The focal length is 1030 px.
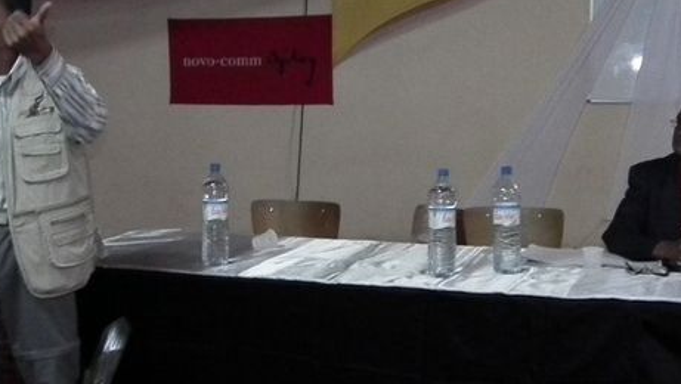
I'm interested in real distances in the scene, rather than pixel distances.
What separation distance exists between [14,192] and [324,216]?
173 cm

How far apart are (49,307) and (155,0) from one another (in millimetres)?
3254

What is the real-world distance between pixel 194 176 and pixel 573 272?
10.1ft

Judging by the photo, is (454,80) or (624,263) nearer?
(624,263)

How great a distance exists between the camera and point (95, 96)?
226cm

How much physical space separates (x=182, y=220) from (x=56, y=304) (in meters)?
3.12

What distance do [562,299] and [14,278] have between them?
1.22m

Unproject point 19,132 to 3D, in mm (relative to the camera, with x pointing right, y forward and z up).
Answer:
(-686, 2190, 128)

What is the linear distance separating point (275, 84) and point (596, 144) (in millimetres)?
1589

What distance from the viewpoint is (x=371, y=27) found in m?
3.19

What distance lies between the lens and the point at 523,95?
183 inches

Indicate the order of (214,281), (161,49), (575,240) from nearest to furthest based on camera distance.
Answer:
(214,281) < (575,240) < (161,49)

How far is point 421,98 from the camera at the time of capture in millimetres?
4829

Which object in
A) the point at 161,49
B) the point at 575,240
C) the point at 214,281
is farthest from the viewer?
the point at 161,49

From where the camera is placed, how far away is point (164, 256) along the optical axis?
281 cm

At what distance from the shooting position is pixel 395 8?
3.17 metres

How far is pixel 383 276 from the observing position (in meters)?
2.54

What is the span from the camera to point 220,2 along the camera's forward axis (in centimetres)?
511

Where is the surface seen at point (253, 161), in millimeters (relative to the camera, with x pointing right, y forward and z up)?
(-442, 5193, 154)

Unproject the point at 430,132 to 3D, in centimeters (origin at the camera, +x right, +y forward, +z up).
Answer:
(42, 484, 28)

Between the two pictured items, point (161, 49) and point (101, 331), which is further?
point (161, 49)

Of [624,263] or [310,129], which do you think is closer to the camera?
[624,263]

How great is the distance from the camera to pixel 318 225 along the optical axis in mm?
3799
